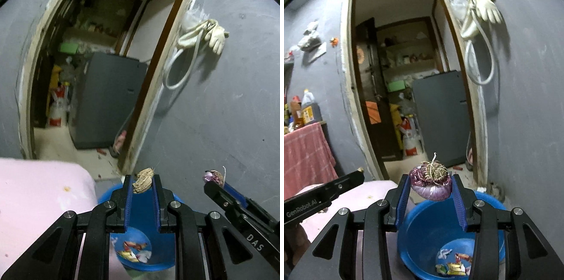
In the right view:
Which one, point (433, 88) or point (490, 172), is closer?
point (490, 172)

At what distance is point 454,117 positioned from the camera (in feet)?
3.588

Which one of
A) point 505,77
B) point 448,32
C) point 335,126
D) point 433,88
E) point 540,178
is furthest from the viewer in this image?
point 448,32

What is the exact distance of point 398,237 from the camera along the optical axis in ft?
0.812

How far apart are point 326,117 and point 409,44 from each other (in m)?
1.681

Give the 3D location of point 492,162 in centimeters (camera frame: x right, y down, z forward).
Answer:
(46.9, 14.9, 80.7)

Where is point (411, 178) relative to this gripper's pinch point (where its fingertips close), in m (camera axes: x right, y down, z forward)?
(-0.017, -0.006, -0.012)

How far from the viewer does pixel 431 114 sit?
1068mm

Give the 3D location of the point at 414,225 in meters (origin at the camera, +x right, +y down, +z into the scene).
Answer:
(-0.029, 0.232, 0.307)

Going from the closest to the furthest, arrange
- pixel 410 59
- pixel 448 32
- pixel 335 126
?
pixel 335 126 < pixel 448 32 < pixel 410 59

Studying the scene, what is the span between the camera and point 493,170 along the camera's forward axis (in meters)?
0.830

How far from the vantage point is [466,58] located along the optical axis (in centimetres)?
50.3

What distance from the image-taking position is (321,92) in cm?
61.8

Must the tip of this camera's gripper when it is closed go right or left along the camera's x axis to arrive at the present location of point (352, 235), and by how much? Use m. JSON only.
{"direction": "left", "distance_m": 0.048}

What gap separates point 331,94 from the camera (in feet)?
2.084

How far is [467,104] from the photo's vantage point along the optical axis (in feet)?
2.653

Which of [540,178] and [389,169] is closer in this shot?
[540,178]

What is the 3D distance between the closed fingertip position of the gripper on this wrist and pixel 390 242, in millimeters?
197

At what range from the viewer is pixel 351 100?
26.25 inches

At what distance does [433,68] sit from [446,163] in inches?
55.67

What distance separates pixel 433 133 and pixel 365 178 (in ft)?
2.105

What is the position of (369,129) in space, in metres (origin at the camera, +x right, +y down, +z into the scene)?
(-0.356, -0.070, 0.822)

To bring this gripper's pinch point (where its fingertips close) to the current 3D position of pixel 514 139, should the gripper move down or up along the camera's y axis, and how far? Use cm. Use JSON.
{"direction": "up", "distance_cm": 4.8}

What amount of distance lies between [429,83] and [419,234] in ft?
3.284

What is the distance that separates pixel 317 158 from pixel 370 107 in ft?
3.415

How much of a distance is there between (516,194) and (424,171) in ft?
2.573

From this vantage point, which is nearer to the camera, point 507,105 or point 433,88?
point 507,105
